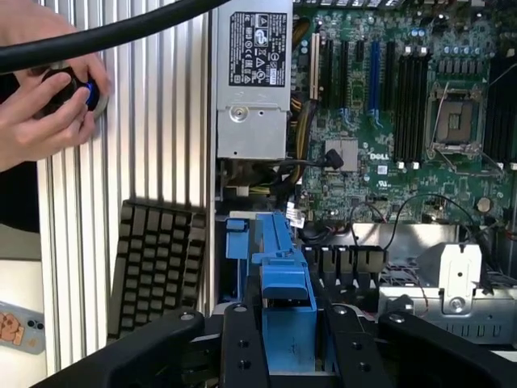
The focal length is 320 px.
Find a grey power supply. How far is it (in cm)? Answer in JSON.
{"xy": [254, 36], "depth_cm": 28.1}
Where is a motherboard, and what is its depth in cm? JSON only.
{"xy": [409, 82], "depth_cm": 42.6}
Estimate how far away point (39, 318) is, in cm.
60.0
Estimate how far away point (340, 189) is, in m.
0.445
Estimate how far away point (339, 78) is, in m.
0.423
